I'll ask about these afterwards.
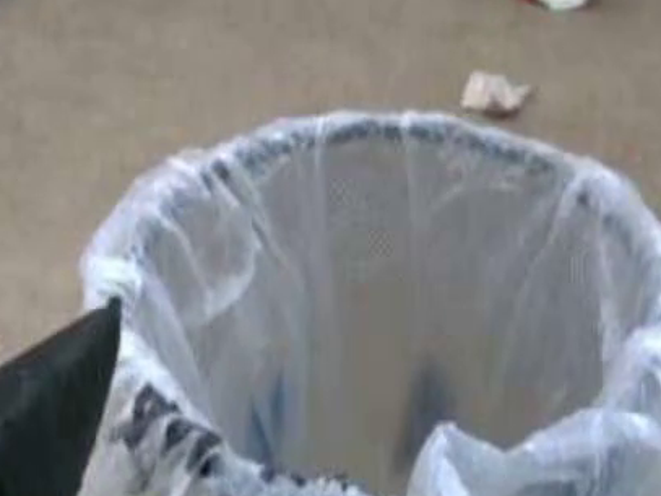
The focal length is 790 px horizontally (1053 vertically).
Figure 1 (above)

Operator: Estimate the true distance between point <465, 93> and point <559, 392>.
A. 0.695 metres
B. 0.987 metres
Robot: A
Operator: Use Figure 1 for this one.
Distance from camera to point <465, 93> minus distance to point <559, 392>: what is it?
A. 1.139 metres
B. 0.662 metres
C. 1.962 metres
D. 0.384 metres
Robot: B
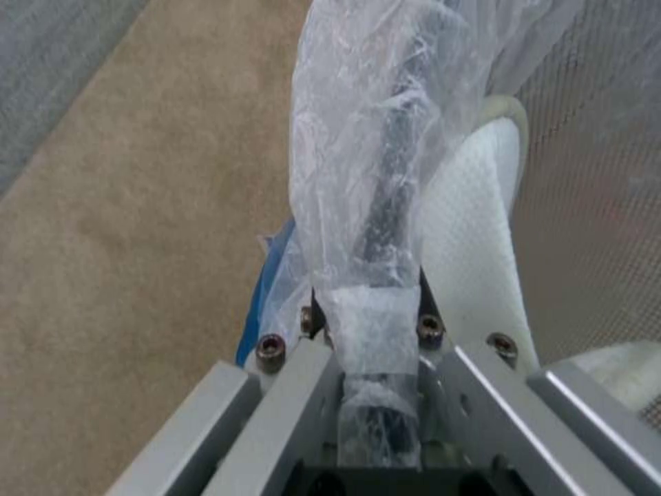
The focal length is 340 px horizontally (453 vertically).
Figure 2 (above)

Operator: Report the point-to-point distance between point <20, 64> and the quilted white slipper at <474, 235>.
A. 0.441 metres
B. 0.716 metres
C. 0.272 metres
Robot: B
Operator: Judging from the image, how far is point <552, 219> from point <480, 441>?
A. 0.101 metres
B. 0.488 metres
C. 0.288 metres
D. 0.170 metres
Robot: D
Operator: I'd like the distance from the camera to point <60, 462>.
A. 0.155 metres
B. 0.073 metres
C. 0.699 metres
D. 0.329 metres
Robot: D
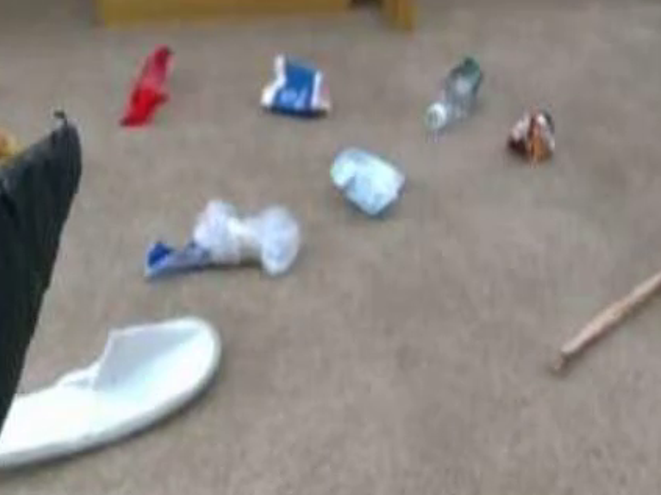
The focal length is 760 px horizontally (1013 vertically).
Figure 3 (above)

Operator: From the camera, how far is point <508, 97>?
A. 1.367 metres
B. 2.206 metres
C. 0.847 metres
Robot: A
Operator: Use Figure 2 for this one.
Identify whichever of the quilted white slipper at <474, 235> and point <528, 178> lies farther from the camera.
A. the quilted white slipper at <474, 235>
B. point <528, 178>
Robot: B
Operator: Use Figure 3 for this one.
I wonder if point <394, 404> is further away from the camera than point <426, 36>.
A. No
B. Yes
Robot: A
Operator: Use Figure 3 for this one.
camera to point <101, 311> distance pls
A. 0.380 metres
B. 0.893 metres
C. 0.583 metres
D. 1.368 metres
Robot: B
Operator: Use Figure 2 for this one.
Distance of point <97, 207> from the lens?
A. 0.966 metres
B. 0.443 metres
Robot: B
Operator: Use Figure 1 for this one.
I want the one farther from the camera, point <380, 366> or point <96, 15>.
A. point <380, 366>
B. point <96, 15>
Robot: B
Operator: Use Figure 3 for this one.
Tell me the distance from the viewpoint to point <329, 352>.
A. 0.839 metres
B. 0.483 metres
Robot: A
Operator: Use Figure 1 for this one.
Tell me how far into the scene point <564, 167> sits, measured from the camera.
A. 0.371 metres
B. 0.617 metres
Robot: A
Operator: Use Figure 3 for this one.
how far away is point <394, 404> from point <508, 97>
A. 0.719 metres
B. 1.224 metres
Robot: A
